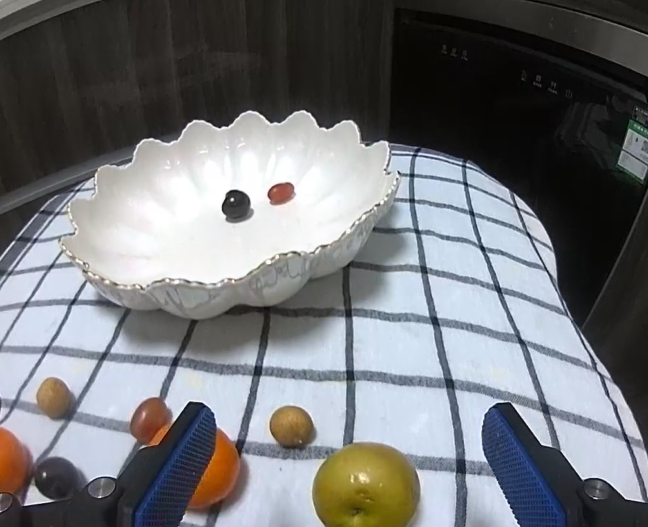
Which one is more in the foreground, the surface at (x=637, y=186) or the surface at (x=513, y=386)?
The surface at (x=513, y=386).
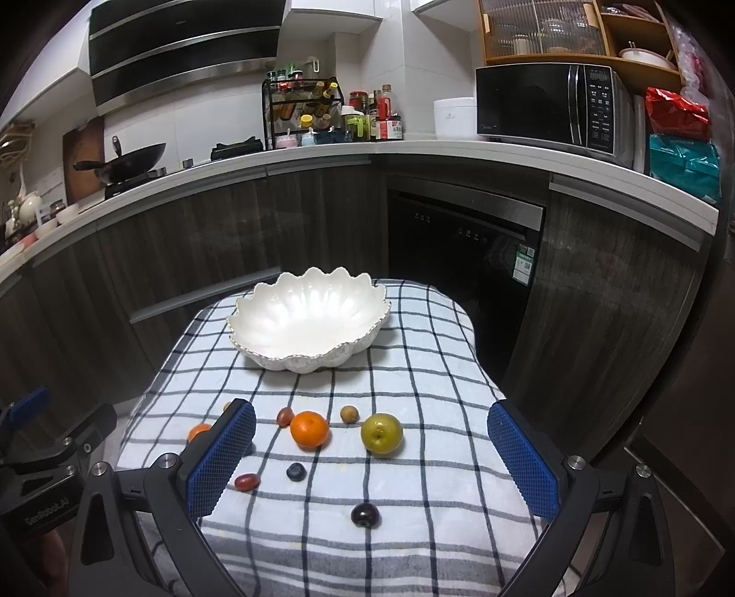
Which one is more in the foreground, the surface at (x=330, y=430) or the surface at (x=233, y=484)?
The surface at (x=233, y=484).
